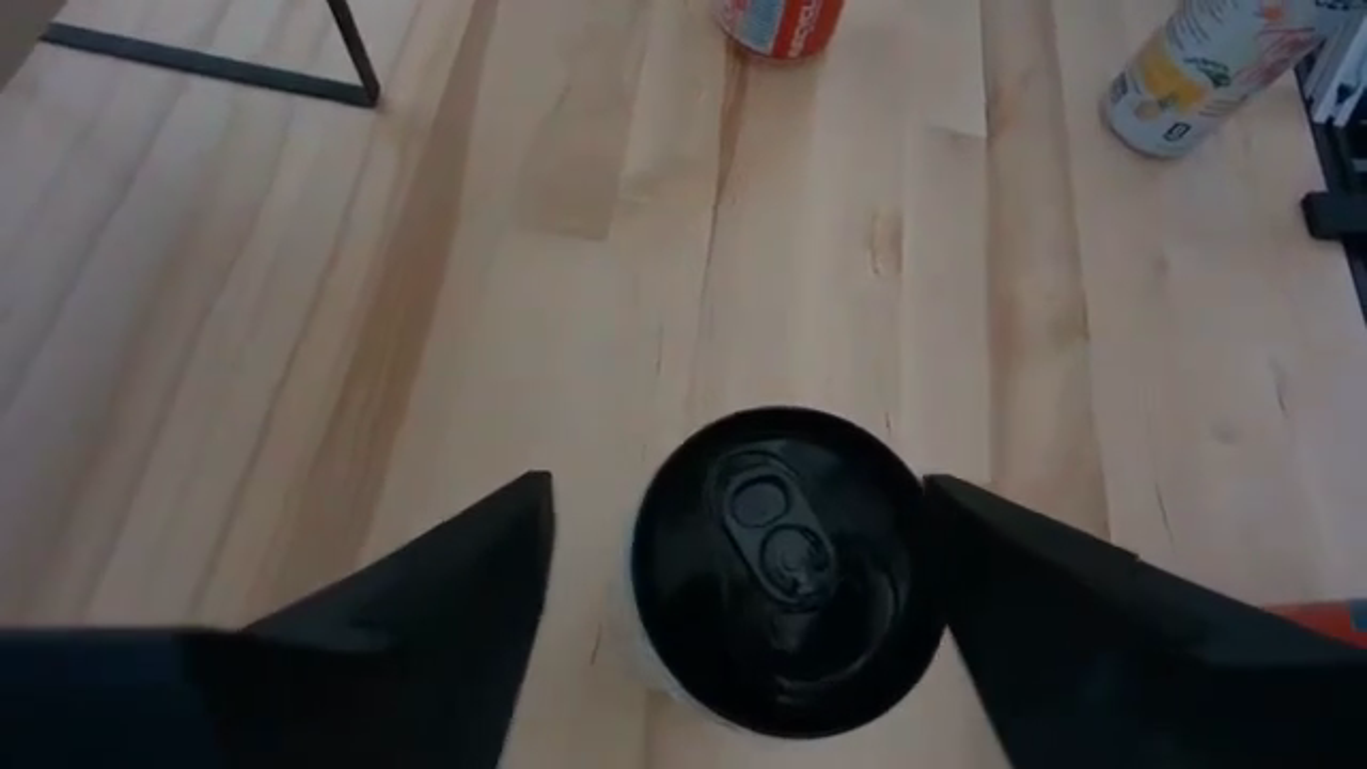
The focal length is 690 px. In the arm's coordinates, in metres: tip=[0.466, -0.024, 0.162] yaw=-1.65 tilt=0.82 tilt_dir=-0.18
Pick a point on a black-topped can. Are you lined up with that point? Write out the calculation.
Black-topped can: at (789, 560)
Spot straight below the gripper: (740, 529)
Offset right in the image ≈ 0.007 m
Offset up in the image ≈ -0.004 m
Image right, in the arm's axes = (cos(yaw), sin(yaw)) = (cos(-1.65), sin(-1.65)) = (-0.079, -0.997)
Image up, in the arm's axes = (-sin(yaw), cos(yaw)) = (0.997, -0.079)
Move = offset right · image right + offset up · image up = 0.007 · (-0.079, -0.997) + (-0.004) · (0.997, -0.079) = (-0.005, -0.007) m
New position = tip + move = (0.466, -0.024) + (-0.005, -0.007) = (0.461, -0.031) m
Distance to move = √((-0.005)² + (-0.007)²) = 0.009 m
Lined up (within 0.02 m)? 0.009 < 0.02, so yes
